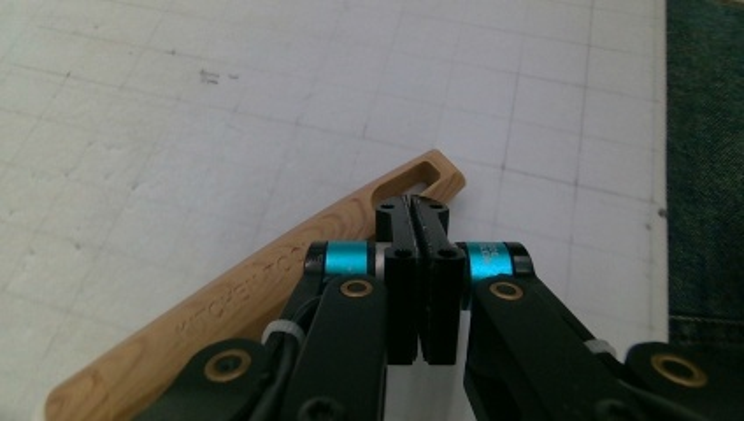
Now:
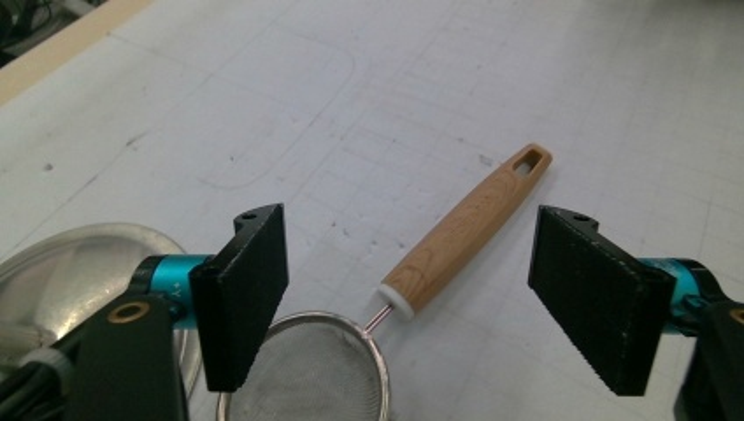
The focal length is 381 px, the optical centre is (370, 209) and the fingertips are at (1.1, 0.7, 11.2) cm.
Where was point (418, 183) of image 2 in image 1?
[106, 136]
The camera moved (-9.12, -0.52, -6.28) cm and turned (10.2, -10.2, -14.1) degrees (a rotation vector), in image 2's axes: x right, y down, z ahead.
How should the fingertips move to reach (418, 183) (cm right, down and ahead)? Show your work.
In image 1: (106, 136)
Lens distortion: small
Corrected for the turn = (106, 136) rotated by (-10.2, 10.2, 14.1) degrees = (216, 161)
Parallax in x = 216 − 418 = -202 px
Pixels from centre = 216 − 370 = -154 px
Depth = (focal length × move right − pixels from centre × move ahead) ÷ parallax = (381 × (-9.12) − (-154) × (-6.28)) ÷ (-202) = (-3474.72 − 967.12) ÷ (-202) = -4441.84 ÷ (-202) = 22.0 cm
Right of the camera = (x − centre x) × depth ÷ focal length = (418 − 370) × 22.0 ÷ 381 = 2.8 cm
Down from the camera = (y − centre y) × depth ÷ focal length = (183 − 209) × 22.0 ÷ 381 = -1.5 cm
Offset = (right, down, depth) − fingertips = (2.8, -1.5, 22.0) − (1.1, 0.7, 11.2) = (1.7, -2.2, 10.8) cm
Between the fingers? no
